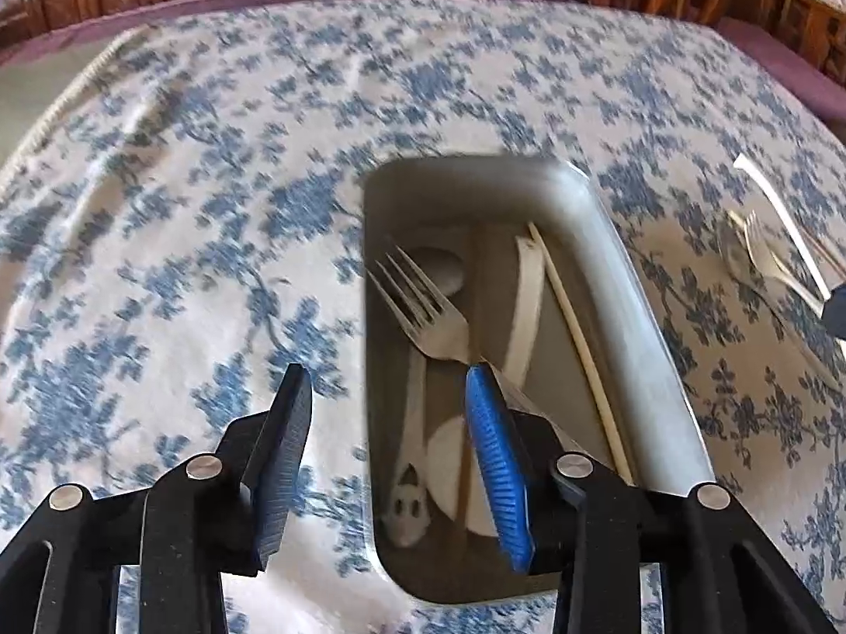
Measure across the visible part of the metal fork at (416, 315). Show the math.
Physical size: about 2.8 cm
Edges: (401, 329), (443, 292)
Size in the image = sqrt((443 - 401)^2 + (329 - 292)^2) = 56 px
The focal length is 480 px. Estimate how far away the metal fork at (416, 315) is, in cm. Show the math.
Distance from the camera = focal length * physical size / size in the image = 480 * 2.8 / 56 = 24.0 cm
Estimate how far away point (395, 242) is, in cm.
27.2
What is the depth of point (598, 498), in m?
0.067
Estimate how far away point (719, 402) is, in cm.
20.3
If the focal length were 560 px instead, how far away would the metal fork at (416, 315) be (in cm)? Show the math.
Distance from the camera = focal length * physical size / size in the image = 560 * 2.8 / 56 = 28.0 cm
